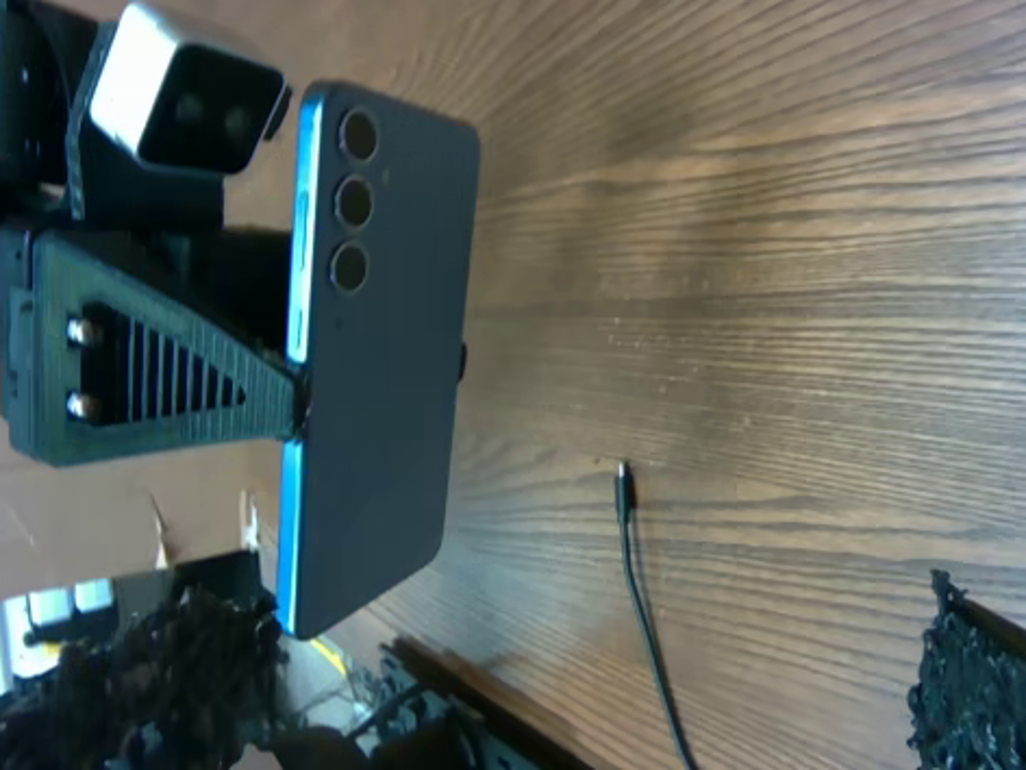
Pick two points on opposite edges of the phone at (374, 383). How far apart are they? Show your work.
Real size: about 15.4 cm
Endpoints: (361, 605), (392, 99)
Size in pixels = sqrt((392 - 361)^2 + (605 - 99)^2) = 507 px
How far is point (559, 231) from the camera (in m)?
0.419
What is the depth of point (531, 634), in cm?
48.0
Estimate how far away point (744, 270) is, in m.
0.325
